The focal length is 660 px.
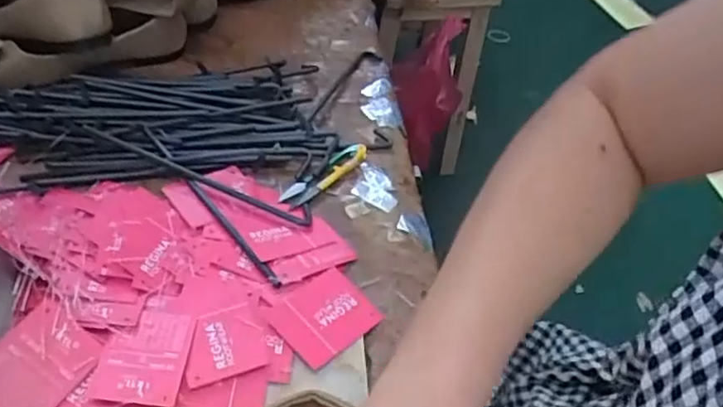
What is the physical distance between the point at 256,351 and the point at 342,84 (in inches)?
13.93

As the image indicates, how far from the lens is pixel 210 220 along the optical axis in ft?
1.744

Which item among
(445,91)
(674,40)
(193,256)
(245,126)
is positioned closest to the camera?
(674,40)

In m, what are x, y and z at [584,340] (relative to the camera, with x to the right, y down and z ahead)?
(0.173, 0.107, 0.538)

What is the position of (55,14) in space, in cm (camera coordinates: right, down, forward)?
(-29.0, -17.9, 60.6)

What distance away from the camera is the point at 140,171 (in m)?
0.560

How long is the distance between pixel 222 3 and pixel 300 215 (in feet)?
1.177

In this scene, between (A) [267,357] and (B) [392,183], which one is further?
(B) [392,183]

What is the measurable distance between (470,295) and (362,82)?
441 millimetres

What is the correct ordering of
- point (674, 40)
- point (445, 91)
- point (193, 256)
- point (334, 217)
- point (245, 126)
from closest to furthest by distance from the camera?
point (674, 40), point (193, 256), point (334, 217), point (245, 126), point (445, 91)

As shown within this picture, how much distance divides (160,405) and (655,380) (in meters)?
0.283

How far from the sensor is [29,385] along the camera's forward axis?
1.353ft

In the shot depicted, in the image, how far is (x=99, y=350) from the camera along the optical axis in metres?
0.433

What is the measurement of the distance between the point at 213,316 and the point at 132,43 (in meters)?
0.354

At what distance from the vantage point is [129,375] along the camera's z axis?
0.423m

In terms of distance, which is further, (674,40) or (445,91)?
(445,91)

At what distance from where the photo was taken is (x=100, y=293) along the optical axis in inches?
18.25

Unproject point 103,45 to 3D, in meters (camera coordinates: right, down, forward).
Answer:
(-0.268, -0.164, 0.669)

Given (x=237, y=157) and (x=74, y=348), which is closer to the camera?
(x=74, y=348)

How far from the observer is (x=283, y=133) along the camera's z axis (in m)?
0.619

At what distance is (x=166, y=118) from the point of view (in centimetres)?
61.6

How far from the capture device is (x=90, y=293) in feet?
1.509

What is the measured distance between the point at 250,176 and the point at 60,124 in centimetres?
18.4
